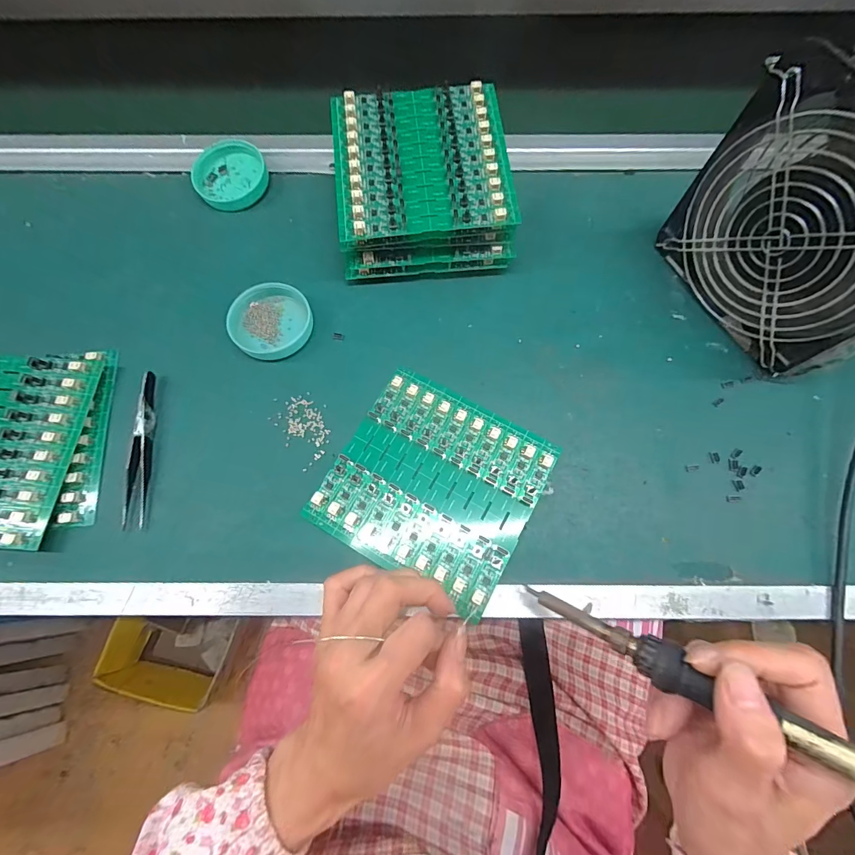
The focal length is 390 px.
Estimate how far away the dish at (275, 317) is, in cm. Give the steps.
Edge pixels: (225, 321), (314, 321)
Real span ≈ 7.2 cm
Span in the image = 314 - 225 = 89 px
Distance from the camera = focal length · real span / span in the image = 390 · 7.2 / 89 = 31.6 cm
